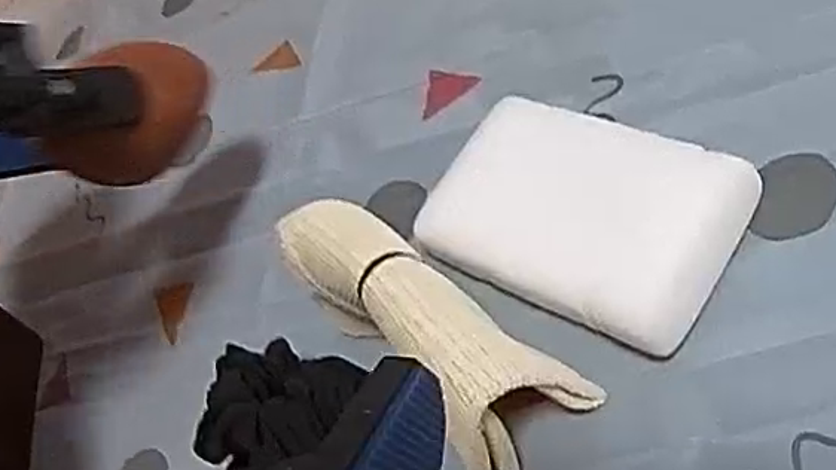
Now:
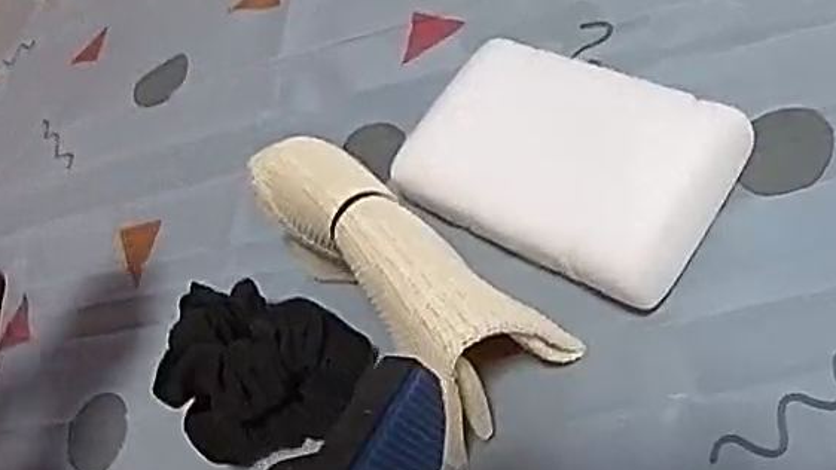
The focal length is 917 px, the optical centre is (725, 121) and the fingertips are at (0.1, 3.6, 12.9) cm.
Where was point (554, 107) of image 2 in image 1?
[567, 163]
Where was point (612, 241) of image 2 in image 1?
[627, 291]
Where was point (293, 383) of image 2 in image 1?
[324, 432]
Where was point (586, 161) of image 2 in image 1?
[600, 214]
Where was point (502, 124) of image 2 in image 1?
[518, 181]
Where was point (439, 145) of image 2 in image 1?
[459, 202]
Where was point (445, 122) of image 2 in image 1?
[464, 180]
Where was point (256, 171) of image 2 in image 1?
[284, 235]
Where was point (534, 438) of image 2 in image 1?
out of view
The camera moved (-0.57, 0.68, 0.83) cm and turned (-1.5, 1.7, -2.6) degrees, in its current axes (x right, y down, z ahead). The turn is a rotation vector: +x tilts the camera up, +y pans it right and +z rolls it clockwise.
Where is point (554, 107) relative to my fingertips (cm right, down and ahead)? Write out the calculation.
In image 1: (567, 163)
Lens distortion: small
Without the rotation = (567, 163) rotated by (1.5, -1.7, 2.6) degrees = (538, 131)
Shift in y = 131 - 107 = 24 px
Pixels from centre = 131 - 121 = 10 px
Depth = (focal length * move down - pixels from centre * move ahead) / shift = (917 * 0.68 - 10 * 0.83) / 24 = (623.56 - 8.3) / 24 = 615.26 / 24 = 25.6 cm
Right of the camera = (x - centre x) * depth / focal length = (554 - 725) * 25.6 / 917 = -4.8 cm
Down from the camera = (y - centre y) * depth / focal length = (107 - 121) * 25.6 / 917 = -0.4 cm
From the fingertips = (right, down, depth) - fingertips = (-4.8, -0.4, 25.6) - (0.1, 3.6, 12.9) = (-4.9, -4.0, 12.7) cm
Would closing now pinch that exact spot? no
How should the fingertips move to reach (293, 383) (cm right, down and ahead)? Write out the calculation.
In image 1: (324, 432)
Lens distortion: too large to triangulate
Depth: about 20.8 cm
Right of the camera: about -11.0 cm
Down from the camera: about 6.7 cm
From the fingertips = (right, down, depth) - fingertips = (-11.0, 6.7, 20.8) - (0.1, 3.6, 12.9) = (-11.1, 3.1, 7.9) cm
Would closing now pinch that exact spot? no
